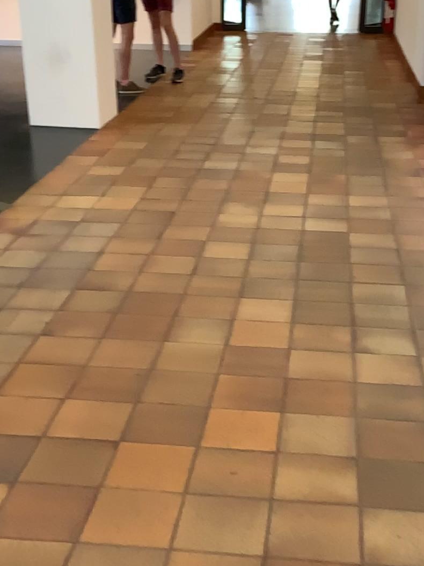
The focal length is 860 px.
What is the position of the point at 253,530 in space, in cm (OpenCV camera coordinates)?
(11, 68, 233)

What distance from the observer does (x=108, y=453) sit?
8.79 ft

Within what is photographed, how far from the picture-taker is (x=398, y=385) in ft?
10.1

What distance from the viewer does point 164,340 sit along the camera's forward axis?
134 inches

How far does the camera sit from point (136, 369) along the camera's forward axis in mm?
3194

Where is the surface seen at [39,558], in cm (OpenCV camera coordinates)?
(-45, 71, 223)

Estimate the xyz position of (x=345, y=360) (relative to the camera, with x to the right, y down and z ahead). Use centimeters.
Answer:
(51, 30, 326)

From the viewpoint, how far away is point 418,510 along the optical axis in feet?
7.91

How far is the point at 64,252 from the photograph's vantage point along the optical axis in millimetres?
4348

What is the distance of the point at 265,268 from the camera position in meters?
4.14

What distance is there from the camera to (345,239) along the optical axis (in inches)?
177

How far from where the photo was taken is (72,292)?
387cm
